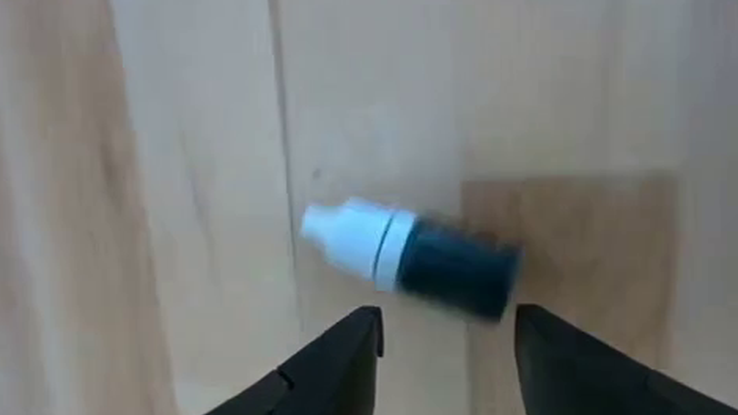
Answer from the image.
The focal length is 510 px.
[request] Measure longest side of the small dark bottle.
[reply] 52 mm
[request] open gripper how much for the white cap?
[reply] 16 mm
[request] Looking at the picture, what's the actual width of the small dark bottle?
[reply] 17 mm
[request] Checking: how far is the small dark bottle from my camera right now?
[reply] 106 mm
[request] Let me know the depth of the white cap.
[reply] 113 mm
